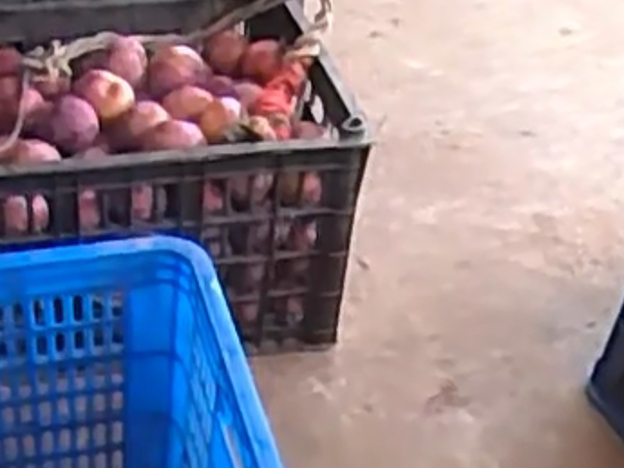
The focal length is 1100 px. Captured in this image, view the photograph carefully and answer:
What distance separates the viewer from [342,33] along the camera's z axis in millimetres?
1910

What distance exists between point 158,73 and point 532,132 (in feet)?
3.102

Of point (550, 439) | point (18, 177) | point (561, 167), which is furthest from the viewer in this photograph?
point (561, 167)

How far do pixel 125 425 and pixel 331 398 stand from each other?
0.936 ft

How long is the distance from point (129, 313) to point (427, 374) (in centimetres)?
46.3

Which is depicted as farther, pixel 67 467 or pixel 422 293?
pixel 422 293

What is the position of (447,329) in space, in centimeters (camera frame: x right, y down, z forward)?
(16.2, 11.6, 135.1)

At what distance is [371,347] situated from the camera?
4.240ft

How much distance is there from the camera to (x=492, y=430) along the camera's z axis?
123.4 centimetres

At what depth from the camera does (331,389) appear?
123.8 cm

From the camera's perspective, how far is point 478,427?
4.037ft

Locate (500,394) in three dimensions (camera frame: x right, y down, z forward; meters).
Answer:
(0.212, 0.184, 1.276)

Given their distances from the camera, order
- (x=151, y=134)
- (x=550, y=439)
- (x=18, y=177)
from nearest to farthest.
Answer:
(x=18, y=177), (x=151, y=134), (x=550, y=439)

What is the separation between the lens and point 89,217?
107.8 centimetres

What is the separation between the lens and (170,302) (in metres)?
0.910

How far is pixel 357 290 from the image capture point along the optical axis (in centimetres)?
133.5

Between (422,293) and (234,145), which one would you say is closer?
(234,145)

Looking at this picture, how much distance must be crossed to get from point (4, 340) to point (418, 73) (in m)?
1.171

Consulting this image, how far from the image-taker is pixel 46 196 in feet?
3.406

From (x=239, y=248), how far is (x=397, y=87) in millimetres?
831

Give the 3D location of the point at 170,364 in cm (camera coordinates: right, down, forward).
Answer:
(-12.4, 11.5, 95.6)

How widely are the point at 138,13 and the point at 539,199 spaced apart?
87.0 cm

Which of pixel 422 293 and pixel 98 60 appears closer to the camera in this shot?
pixel 98 60
